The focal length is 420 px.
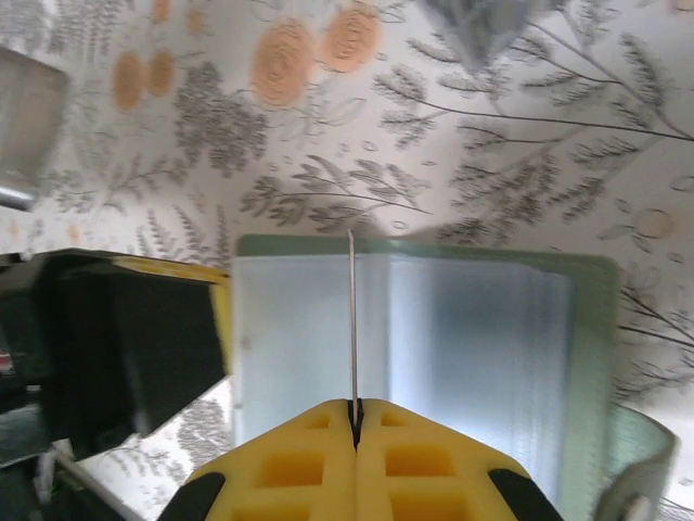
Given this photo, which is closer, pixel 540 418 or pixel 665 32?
pixel 665 32

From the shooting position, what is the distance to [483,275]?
0.515 feet

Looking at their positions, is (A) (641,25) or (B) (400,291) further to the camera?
(B) (400,291)

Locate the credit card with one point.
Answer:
[352,315]

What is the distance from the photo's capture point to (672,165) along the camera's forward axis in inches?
4.87

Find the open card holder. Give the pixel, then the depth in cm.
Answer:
(476, 347), 15.8 cm

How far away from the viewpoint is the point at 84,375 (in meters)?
0.13

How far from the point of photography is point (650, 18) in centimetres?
12.5

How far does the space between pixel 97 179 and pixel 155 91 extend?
0.326 ft

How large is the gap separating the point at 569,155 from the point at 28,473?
0.613ft

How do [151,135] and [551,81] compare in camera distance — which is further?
[151,135]

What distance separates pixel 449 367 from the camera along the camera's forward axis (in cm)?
16.4

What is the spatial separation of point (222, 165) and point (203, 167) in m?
0.02

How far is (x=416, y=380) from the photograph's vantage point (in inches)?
6.74

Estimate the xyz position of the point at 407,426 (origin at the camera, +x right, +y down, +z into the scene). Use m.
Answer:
(0.010, 0.030, 0.077)

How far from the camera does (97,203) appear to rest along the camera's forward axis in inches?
12.85

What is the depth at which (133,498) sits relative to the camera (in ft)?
1.07

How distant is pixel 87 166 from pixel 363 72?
0.857 feet

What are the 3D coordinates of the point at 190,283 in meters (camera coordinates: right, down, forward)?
(-0.054, 0.008, 0.144)
